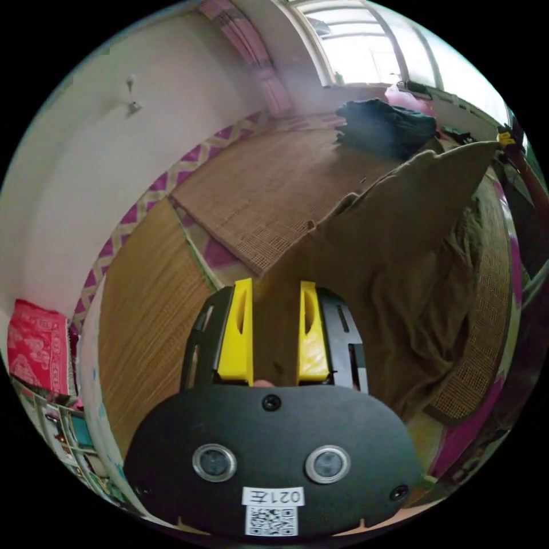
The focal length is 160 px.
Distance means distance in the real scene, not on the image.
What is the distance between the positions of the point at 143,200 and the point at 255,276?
4.961 ft

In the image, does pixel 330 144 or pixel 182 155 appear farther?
pixel 182 155

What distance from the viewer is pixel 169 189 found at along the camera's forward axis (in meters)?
1.156

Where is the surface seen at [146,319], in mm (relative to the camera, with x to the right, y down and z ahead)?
(-446, 136, 435)

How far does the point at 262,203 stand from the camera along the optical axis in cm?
50.5

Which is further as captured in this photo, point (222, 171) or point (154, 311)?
point (222, 171)

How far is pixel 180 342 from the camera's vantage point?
0.343 metres

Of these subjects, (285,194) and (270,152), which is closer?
(285,194)

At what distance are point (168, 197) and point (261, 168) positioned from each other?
92.6cm

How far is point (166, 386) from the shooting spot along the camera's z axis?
297 millimetres

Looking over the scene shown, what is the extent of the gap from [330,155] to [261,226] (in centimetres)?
44.7

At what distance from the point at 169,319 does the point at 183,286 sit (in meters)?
0.106

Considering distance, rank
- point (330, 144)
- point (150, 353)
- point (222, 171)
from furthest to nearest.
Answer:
point (222, 171)
point (330, 144)
point (150, 353)

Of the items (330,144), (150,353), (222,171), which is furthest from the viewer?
(222,171)

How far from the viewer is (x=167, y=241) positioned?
623mm

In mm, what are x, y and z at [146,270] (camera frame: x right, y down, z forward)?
(-595, -43, 589)

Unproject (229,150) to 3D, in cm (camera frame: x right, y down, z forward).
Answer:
(-42.3, -113.3, 111.3)

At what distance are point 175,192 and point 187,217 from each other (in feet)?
2.130

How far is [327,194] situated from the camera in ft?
1.350

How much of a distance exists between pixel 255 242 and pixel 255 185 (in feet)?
1.080

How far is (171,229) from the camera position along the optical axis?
0.659 metres

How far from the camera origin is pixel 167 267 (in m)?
0.518

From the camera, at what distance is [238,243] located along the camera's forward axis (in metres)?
0.442
